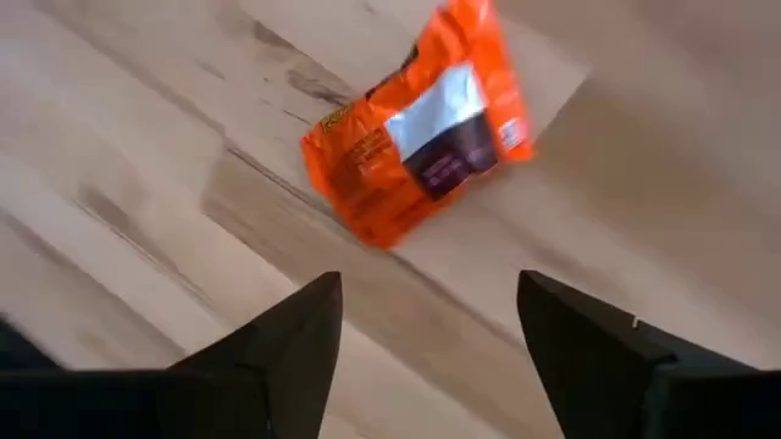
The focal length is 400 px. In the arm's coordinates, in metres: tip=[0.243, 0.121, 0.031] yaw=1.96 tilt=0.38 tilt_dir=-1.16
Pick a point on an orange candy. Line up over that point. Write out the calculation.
Orange candy: pixel (419, 126)
Going straight down, the gripper lands at: (469, 232)
Gap right in the picture ≈ -0.017 m
Gap up in the picture ≈ 0.038 m
Picture right, in the arm's axes = (cos(yaw), sin(yaw)) = (cos(1.96), sin(1.96)) = (-0.379, 0.925)
Picture up, in the arm's axes = (-sin(yaw), cos(yaw)) = (-0.925, -0.379)
Move = gap right × picture right + gap up × picture up = -0.017 × (-0.379, 0.925) + 0.038 × (-0.925, -0.379) = (-0.029, -0.030) m
New position = tip + move = (0.243, 0.121) + (-0.029, -0.030) = (0.214, 0.091) m
Length of the move = √((-0.029)² + (-0.030)²) = 0.042 m
Already lined up (within 0.02 m)? 0.042 ≥ 0.02, so no
